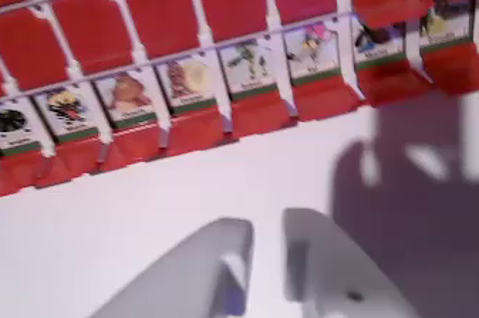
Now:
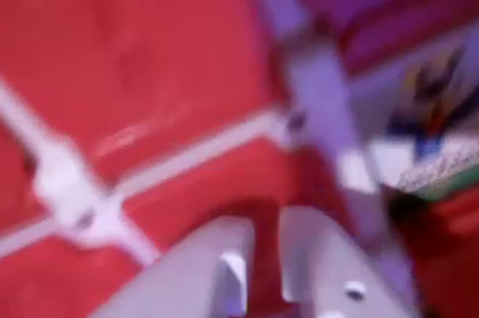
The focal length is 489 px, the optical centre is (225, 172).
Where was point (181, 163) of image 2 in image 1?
out of view
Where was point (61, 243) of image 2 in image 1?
out of view
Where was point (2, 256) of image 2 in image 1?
out of view
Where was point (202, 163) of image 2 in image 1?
out of view
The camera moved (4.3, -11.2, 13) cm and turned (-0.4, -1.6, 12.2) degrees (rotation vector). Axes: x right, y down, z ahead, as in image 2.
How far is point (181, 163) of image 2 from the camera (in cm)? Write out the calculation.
Match in image 1: out of view, so can't triangulate
Estimated depth ~ 6.0 cm
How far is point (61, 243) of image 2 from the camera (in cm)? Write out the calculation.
Match in image 1: out of view, so can't triangulate
Estimated depth ~ 6.5 cm
